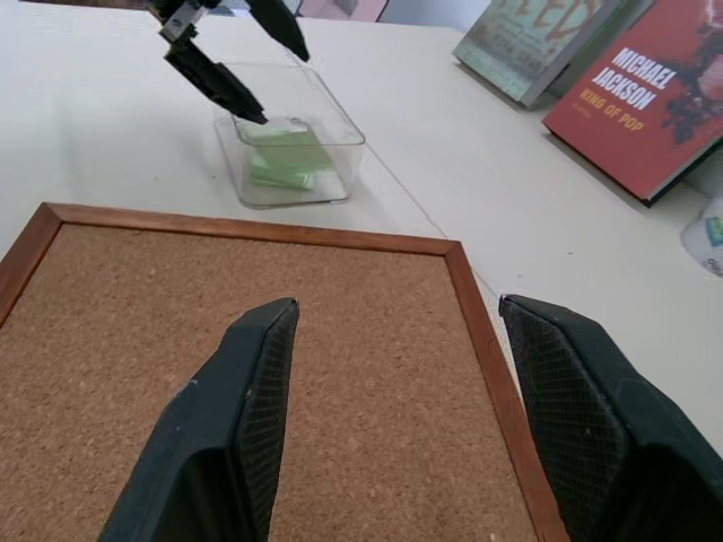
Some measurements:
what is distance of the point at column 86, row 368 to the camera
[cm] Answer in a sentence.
It's 22 cm away.
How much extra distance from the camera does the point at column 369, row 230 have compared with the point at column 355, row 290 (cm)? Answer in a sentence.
Depth difference is 6 cm.
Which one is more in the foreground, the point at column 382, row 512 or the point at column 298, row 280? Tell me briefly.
The point at column 382, row 512.
